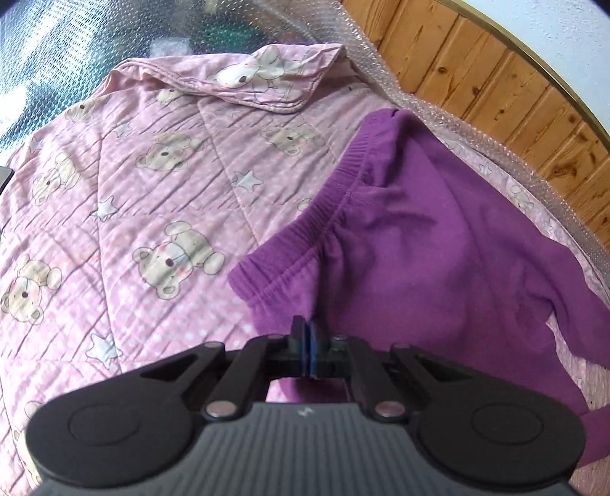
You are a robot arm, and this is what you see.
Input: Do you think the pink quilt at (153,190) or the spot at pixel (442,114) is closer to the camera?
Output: the pink quilt at (153,190)
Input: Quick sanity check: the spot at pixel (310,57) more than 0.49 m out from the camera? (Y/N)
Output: N
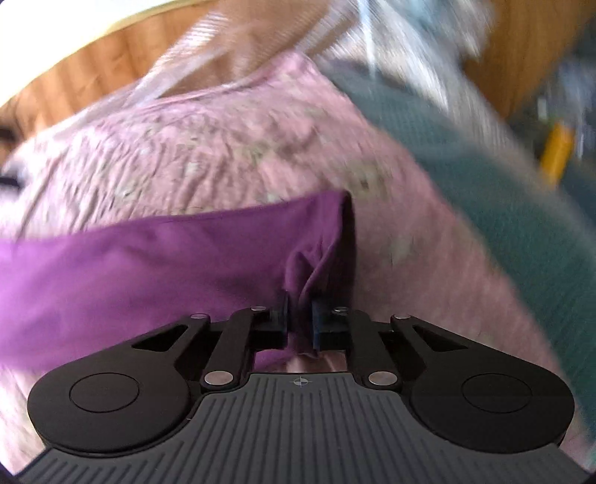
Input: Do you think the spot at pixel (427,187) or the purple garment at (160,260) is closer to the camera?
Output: the purple garment at (160,260)
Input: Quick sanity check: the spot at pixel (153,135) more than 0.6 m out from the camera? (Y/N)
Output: N
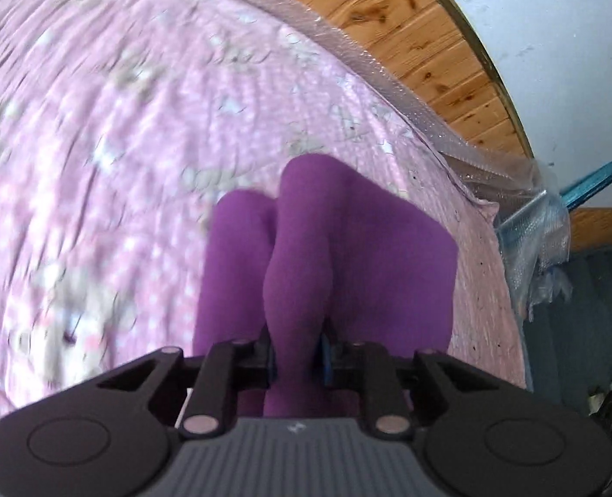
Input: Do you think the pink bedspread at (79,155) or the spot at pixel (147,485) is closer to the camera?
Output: the spot at pixel (147,485)
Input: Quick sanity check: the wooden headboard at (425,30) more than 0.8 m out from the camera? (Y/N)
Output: N
